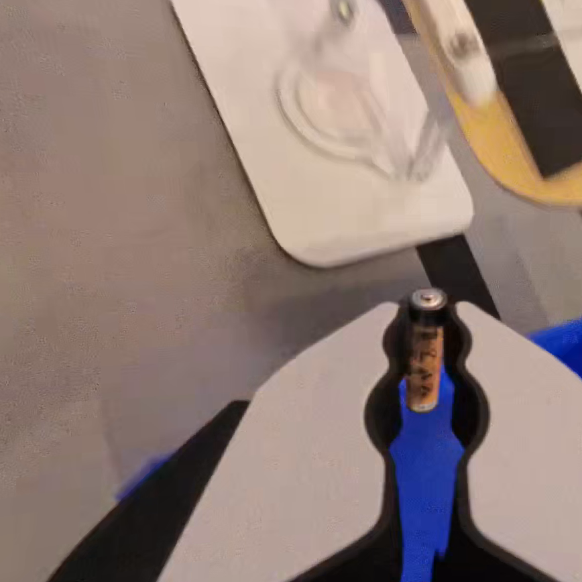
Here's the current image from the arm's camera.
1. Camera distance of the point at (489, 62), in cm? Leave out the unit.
21.2
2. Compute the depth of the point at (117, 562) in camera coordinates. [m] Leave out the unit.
0.071
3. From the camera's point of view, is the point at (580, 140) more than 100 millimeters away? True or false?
True.
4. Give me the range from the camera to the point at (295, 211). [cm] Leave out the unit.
37.0
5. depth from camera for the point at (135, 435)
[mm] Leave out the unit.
298
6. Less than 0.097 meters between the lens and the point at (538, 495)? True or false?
True.
